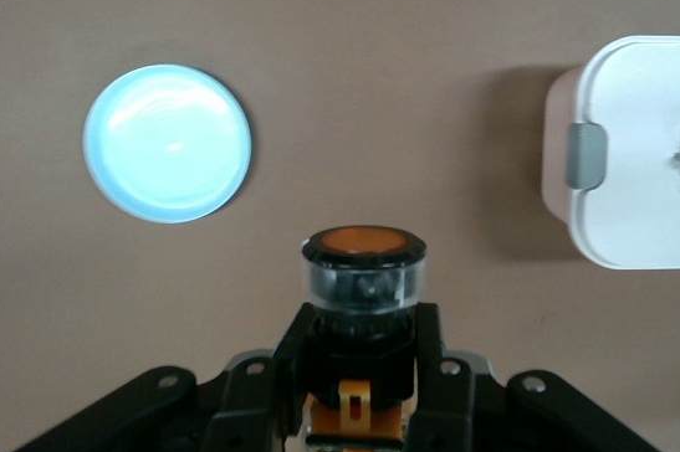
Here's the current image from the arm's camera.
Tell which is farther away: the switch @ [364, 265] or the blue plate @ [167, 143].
blue plate
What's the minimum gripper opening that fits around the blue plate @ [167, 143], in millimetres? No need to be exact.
191
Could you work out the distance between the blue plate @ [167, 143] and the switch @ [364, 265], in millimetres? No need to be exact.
516
